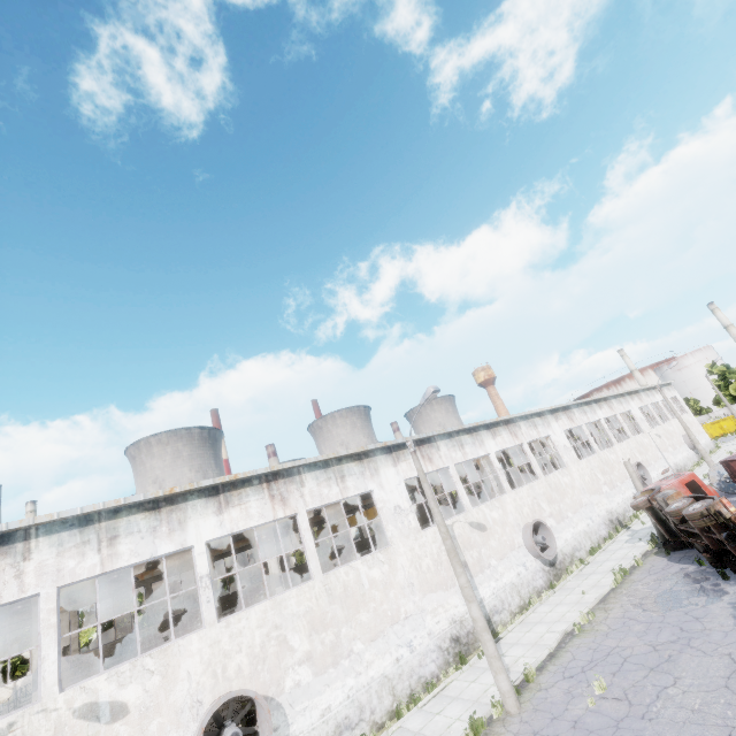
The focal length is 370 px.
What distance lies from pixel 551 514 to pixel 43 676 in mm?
25324

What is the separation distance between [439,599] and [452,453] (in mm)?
7812

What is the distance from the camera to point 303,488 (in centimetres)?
1625

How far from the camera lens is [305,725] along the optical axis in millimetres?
12234

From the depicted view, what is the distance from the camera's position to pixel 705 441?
47844 millimetres

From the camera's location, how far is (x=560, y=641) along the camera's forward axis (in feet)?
48.4

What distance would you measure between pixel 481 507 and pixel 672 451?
32.8 m

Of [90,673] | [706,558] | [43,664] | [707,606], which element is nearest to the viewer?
[43,664]

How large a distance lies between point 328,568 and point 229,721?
20.3 metres

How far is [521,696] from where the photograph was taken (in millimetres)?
12180

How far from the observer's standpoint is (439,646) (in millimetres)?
15938

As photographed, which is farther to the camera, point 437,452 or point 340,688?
point 437,452

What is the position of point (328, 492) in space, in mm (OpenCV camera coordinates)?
(-1808, 5685, 16766)

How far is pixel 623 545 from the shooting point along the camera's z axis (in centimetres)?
2358

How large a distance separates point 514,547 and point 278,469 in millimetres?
14598

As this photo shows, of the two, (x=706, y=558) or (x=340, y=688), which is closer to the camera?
(x=340, y=688)

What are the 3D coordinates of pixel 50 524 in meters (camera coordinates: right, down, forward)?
(-9.85, 4.86, 11.40)

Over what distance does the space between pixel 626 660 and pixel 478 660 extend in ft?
19.7

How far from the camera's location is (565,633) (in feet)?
49.8

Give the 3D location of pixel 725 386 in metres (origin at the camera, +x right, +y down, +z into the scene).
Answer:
(62.71, 3.33, 64.62)

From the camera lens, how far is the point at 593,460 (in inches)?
1203

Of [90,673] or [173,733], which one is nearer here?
[173,733]

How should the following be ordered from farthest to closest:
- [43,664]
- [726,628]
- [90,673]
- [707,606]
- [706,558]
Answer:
[90,673] → [706,558] → [707,606] → [726,628] → [43,664]
